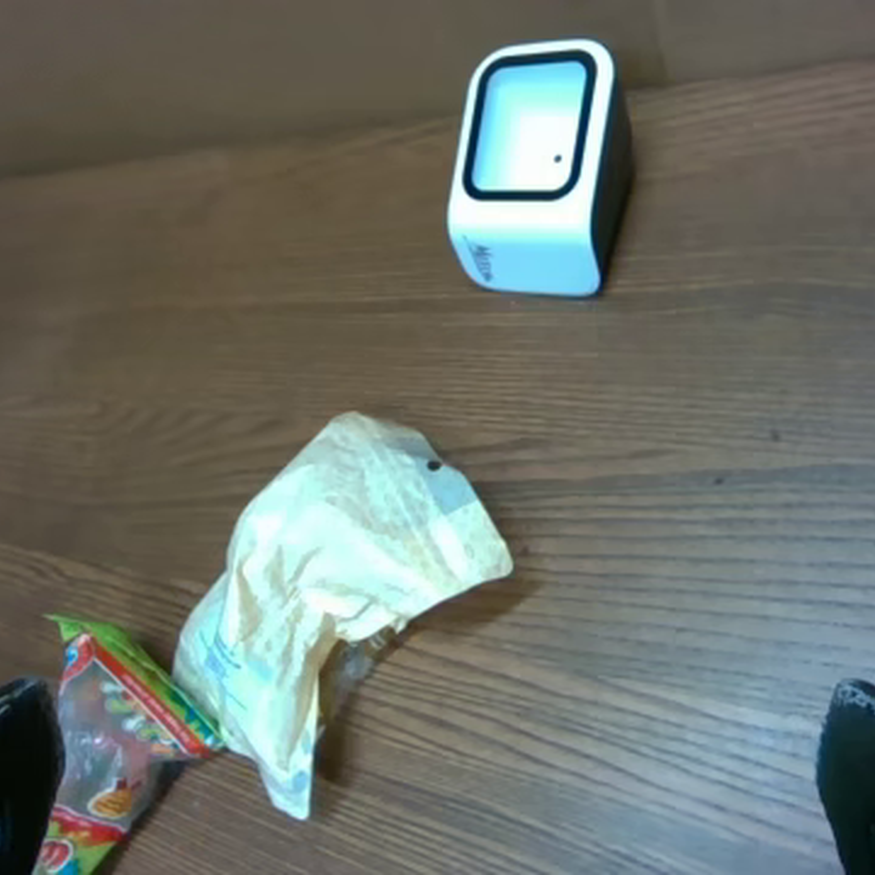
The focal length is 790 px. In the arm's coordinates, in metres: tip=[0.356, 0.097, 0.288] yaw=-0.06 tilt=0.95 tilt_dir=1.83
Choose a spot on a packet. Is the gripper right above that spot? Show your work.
Packet: pixel (132, 725)
Going straight down, the gripper lands at: (708, 790)
Offset right in the image ≈ -0.288 m
Offset up in the image ≈ 0.032 m
Image right, in the arm's axes = (cos(yaw), sin(yaw)) = (cos(-0.06), sin(-0.06)) = (0.998, -0.060)
Image up, in the arm's axes = (-sin(yaw), cos(yaw)) = (0.060, 0.998)
Move = offset right × image right + offset up × image up = -0.288 × (0.998, -0.060) + 0.032 × (0.060, 0.998) = (-0.286, 0.049) m
New position = tip + move = (0.356, 0.097) + (-0.286, 0.049) = (0.070, 0.146) m
Length of the move = √((-0.286)² + 0.049²) = 0.290 m
Lined up (within 0.02 m)? 0.290 ≥ 0.02, so no
